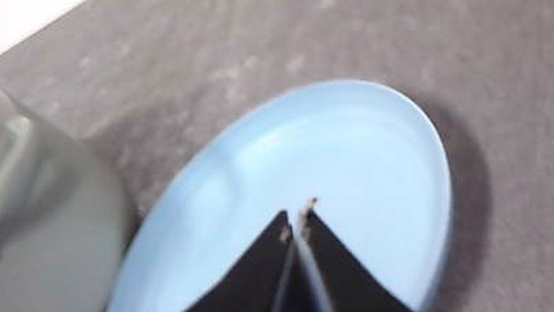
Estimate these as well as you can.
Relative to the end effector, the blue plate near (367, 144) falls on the right.
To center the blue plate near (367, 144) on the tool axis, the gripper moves 39 millimeters right and 68 millimeters down.
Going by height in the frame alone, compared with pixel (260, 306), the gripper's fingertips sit higher.
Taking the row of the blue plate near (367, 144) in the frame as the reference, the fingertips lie below it.
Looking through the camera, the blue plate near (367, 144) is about 334 millimeters away.
